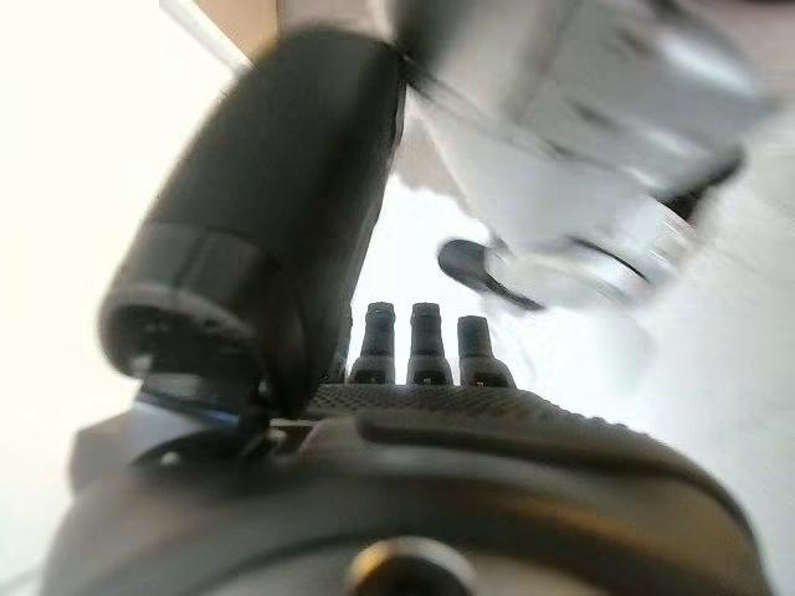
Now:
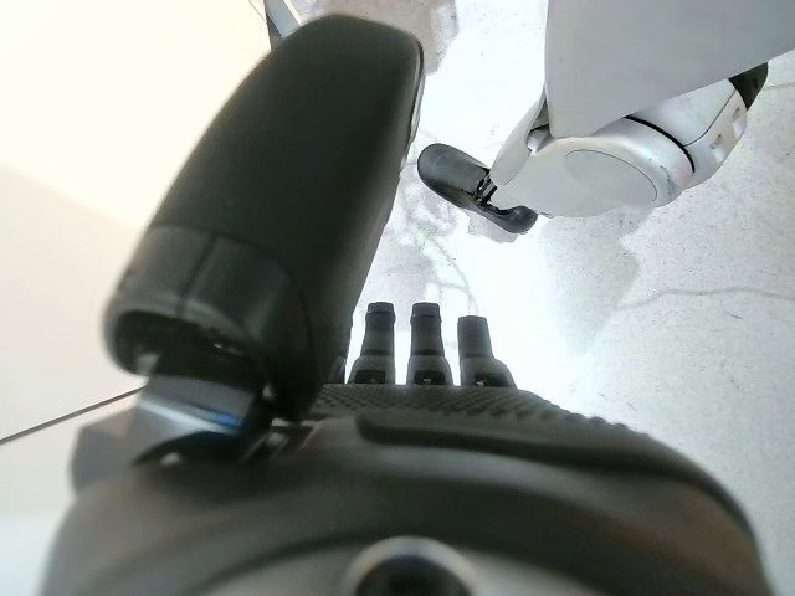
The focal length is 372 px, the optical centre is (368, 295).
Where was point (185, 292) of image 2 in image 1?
on the gripper
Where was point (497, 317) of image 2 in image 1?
hidden
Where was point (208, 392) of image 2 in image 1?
on the gripper
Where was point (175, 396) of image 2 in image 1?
on the gripper
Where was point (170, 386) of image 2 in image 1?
on the gripper
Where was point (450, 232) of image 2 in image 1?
hidden
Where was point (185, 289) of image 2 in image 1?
on the gripper
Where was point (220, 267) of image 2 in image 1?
on the gripper
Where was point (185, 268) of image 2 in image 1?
on the gripper
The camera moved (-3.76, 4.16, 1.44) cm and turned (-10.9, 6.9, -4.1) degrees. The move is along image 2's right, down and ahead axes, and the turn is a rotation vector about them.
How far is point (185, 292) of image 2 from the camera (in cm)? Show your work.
In image 1: it moves with the camera, so can't triangulate
Depth: about 4.8 cm
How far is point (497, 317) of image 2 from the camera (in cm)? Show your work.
In image 1: hidden, so can't triangulate
Depth: about 71.9 cm
